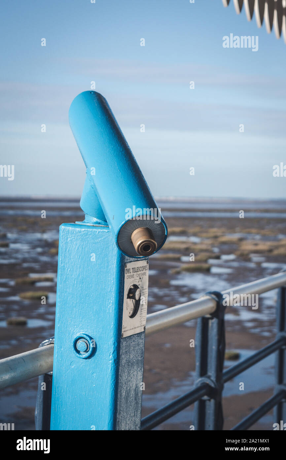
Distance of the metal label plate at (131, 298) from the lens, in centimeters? 166.8 centimeters
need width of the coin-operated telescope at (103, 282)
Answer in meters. 0.198 meters
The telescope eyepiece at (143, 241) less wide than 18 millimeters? No
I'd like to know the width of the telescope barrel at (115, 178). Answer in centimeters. 12.3 centimeters
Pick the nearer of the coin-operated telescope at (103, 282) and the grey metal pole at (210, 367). The coin-operated telescope
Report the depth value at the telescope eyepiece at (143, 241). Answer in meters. 1.516 meters
